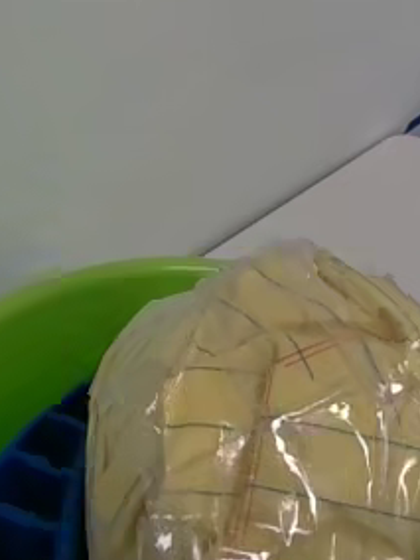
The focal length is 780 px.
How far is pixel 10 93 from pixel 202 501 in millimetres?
210

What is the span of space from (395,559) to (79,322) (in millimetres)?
114

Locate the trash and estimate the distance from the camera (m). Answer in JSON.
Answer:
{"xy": [275, 458], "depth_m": 0.099}

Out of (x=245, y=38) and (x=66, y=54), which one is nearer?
(x=66, y=54)

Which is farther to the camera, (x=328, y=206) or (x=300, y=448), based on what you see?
(x=328, y=206)

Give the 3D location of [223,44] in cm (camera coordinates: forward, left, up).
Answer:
(34.7, -0.6, 10.9)

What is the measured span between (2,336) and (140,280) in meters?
0.036

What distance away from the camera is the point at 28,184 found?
0.321 metres

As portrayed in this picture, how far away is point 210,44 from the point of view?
0.339m

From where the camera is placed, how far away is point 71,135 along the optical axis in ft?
1.039

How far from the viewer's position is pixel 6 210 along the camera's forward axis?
32.2cm

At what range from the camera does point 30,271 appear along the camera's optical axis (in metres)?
0.372

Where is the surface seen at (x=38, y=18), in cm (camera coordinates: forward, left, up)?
(25.4, 5.8, 8.7)

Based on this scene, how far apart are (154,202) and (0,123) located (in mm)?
141

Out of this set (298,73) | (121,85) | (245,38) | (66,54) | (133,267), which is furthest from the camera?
(298,73)

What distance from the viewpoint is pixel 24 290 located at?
0.186 meters

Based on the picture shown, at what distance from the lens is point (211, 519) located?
0.318 feet

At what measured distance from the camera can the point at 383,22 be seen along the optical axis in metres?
0.457
